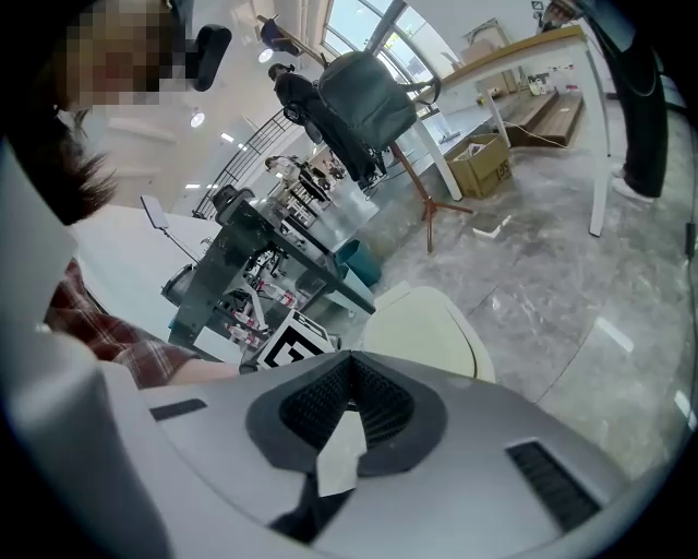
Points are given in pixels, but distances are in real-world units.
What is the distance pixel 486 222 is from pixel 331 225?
1.514 meters

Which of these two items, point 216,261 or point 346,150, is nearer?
point 216,261

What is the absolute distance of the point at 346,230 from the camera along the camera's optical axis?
4.411 ft

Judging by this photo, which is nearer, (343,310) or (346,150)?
(343,310)

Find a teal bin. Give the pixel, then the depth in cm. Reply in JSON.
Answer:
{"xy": [358, 262], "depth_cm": 101.9}

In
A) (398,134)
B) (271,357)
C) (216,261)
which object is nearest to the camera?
(271,357)

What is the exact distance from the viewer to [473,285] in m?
0.654

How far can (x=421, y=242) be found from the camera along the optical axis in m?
1.091

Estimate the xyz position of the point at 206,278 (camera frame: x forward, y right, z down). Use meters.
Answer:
(0.561, -0.616, 0.025)

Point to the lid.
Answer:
(428,328)

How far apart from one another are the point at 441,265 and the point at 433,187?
693mm

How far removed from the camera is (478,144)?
87.1cm

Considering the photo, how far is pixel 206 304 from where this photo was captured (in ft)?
1.993

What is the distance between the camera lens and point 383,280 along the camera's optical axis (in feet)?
3.700

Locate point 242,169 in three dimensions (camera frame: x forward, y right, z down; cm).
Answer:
(467.2, -393.4, -368.6)

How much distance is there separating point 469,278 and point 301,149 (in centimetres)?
652.6

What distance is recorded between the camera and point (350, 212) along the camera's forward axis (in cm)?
163.0

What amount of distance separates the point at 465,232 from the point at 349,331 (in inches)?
37.57

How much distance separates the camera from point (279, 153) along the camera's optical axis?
4.762 metres
